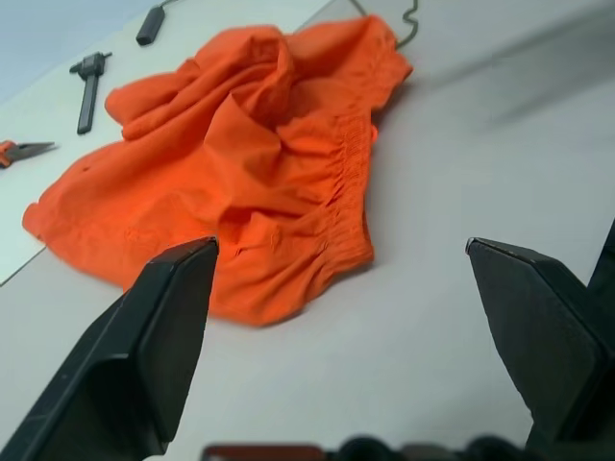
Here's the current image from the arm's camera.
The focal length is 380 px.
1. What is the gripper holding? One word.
Nothing
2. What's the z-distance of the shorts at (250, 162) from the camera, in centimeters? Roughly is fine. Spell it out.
Twenty-five centimetres.
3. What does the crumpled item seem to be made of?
Thin woven fabric
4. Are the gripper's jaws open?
Yes, they're wide apart
